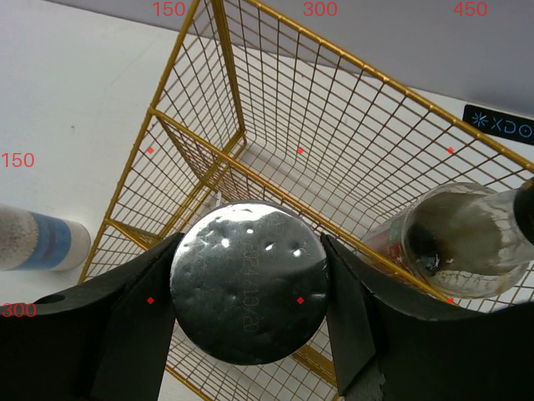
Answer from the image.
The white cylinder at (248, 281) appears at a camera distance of 111 mm.
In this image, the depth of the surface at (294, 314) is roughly 111 mm.
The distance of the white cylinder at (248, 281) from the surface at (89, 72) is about 442 mm.
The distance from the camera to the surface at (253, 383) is 352 mm.
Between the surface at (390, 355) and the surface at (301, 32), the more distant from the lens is the surface at (301, 32).
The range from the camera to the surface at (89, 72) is 430 mm.
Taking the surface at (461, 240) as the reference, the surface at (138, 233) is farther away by 125 mm.
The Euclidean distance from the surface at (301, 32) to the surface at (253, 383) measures 339 mm.
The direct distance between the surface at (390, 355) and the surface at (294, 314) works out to 48 mm.
